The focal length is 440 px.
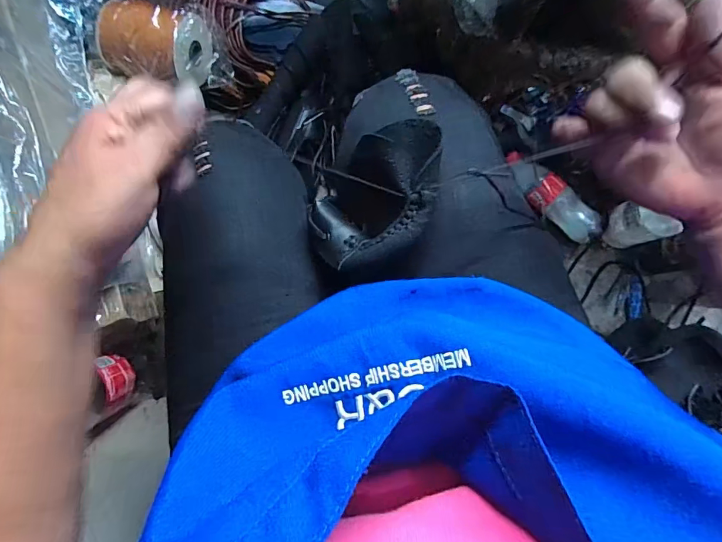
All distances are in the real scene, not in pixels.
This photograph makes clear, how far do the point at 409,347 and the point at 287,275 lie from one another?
17.9 cm

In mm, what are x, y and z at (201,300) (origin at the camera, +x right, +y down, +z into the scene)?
(-128, 23, 341)

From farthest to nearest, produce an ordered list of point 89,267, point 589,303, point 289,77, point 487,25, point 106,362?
point 589,303
point 289,77
point 106,362
point 487,25
point 89,267

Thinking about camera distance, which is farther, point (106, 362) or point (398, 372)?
point (106, 362)

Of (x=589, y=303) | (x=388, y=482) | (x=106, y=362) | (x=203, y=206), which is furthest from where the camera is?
(x=589, y=303)

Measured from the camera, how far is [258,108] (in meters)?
0.691

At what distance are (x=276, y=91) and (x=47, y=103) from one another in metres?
0.322

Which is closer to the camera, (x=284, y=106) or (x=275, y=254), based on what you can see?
(x=275, y=254)

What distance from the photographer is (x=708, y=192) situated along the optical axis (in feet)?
0.873

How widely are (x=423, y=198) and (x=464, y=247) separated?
0.176 ft

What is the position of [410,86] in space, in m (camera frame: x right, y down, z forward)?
(0.037, -0.144, 0.342)

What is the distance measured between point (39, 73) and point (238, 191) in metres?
0.369

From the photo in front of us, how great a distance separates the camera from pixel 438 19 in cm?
50.7

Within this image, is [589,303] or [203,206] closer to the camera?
[203,206]

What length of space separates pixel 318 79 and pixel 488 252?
0.497 m

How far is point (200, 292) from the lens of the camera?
0.342 m

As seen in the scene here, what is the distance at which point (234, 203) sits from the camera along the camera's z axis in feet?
1.101

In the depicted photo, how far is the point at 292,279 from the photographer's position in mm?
354

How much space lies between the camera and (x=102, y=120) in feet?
0.680

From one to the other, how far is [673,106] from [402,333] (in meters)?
0.192

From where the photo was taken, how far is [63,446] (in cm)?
22.3

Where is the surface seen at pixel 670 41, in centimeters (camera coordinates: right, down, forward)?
(16.6, -12.5, 25.0)

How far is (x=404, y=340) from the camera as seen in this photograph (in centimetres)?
19.3
